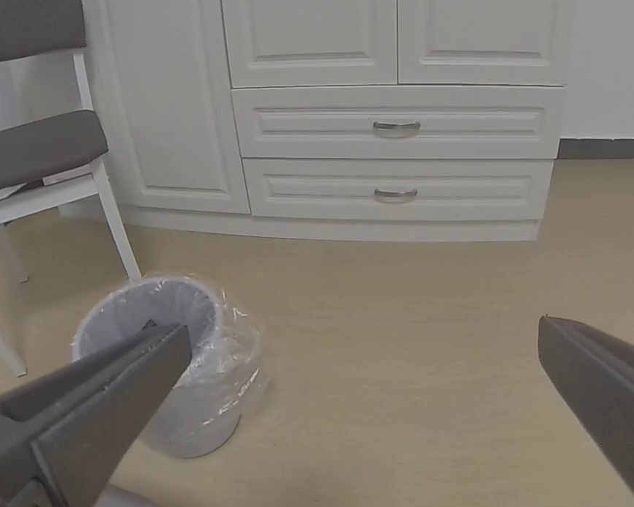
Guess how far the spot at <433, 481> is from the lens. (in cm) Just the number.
57.0
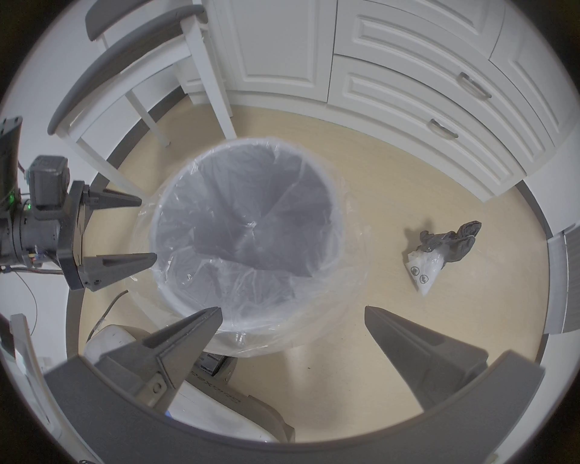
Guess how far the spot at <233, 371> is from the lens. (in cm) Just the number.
29.4
